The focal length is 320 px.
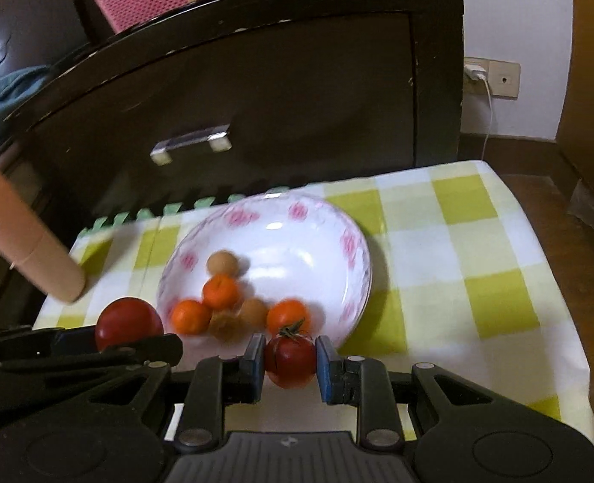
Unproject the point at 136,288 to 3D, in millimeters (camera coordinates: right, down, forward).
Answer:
(-170, 47, 305)

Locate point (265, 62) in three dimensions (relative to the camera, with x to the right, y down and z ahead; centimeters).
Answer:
(-2.6, -15.5, 24.4)

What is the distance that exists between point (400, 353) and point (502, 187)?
0.642 feet

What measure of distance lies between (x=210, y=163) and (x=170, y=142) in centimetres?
5.0

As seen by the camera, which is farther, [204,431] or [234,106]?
[234,106]

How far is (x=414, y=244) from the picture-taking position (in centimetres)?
26.1

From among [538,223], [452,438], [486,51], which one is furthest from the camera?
[538,223]

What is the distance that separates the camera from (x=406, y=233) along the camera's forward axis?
10.63 inches

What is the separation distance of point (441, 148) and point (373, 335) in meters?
0.197

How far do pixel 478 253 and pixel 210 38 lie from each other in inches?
11.34

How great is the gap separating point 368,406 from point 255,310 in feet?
0.555

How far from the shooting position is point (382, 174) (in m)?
0.323

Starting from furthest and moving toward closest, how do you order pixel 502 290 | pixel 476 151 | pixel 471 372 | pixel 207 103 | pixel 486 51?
pixel 476 151
pixel 486 51
pixel 207 103
pixel 502 290
pixel 471 372

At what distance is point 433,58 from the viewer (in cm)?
22.1

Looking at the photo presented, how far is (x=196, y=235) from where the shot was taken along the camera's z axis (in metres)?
0.289

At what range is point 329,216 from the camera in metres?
0.268

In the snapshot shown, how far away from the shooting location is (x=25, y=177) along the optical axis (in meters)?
0.327

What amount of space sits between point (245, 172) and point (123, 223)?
18.6 cm

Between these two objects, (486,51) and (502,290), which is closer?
(502,290)

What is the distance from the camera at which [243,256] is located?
11.37 inches

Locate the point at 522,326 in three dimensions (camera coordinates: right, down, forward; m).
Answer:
(0.170, 0.059, 0.189)

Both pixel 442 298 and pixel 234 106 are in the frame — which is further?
pixel 234 106

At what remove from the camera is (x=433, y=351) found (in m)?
0.202
